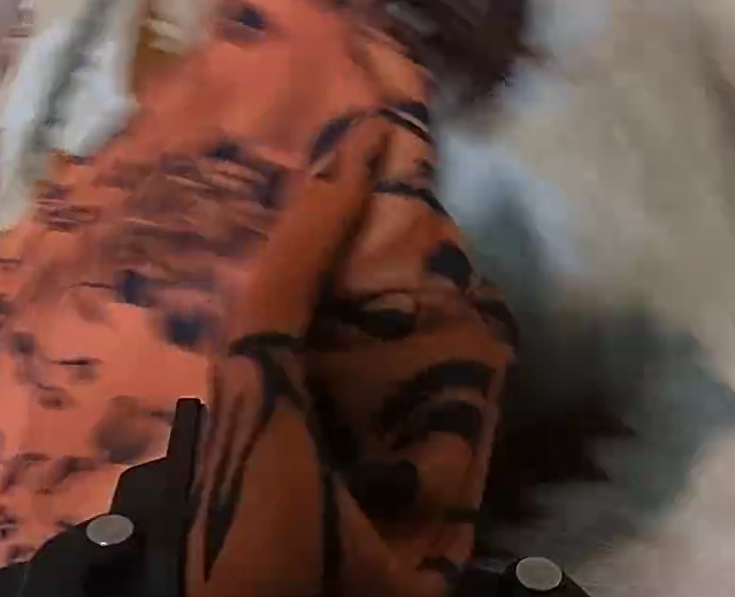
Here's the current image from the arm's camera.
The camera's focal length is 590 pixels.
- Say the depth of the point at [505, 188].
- That's 14.7 cm.
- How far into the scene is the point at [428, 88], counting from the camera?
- 16.5 cm from the camera.
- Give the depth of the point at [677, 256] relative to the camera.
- 11.7 cm or so.
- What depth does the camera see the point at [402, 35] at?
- Depth: 17.2 cm.
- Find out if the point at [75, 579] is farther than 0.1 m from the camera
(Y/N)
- N.
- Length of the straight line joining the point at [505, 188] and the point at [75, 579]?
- The distance is about 12.7 cm.
